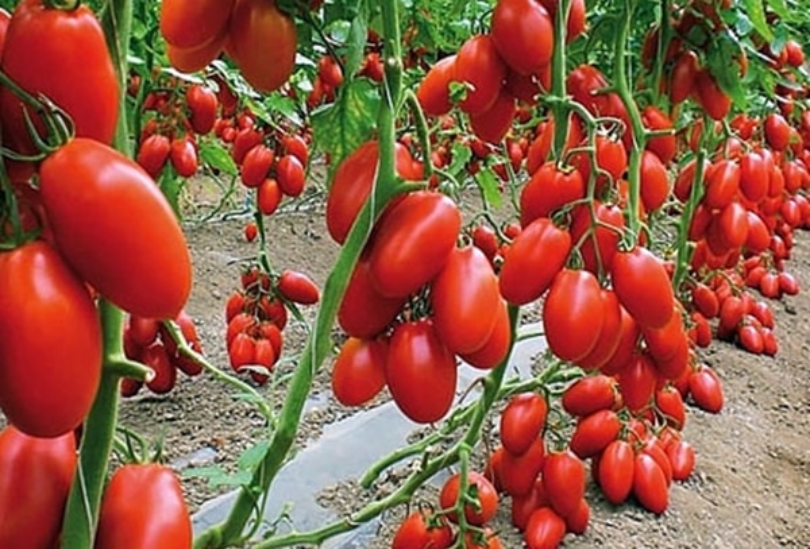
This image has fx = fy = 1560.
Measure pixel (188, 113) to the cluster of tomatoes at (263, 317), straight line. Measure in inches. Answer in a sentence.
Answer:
The straight-line distance between pixel (188, 113) and the cluster of tomatoes at (263, 317) is 16.2 inches.
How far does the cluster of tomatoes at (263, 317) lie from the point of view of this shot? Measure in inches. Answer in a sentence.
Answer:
The cluster of tomatoes at (263, 317) lies at roughly 79.9 inches from the camera.
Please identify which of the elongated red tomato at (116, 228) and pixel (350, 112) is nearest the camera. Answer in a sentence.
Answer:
Between the elongated red tomato at (116, 228) and pixel (350, 112), the one closer to the camera is the elongated red tomato at (116, 228).
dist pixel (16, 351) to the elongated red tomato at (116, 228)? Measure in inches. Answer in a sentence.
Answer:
Between pixel (16, 351) and the elongated red tomato at (116, 228), the distance is 2.6 inches.
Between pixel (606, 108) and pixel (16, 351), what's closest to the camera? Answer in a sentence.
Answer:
In the comparison between pixel (606, 108) and pixel (16, 351), the closer to the camera is pixel (16, 351).
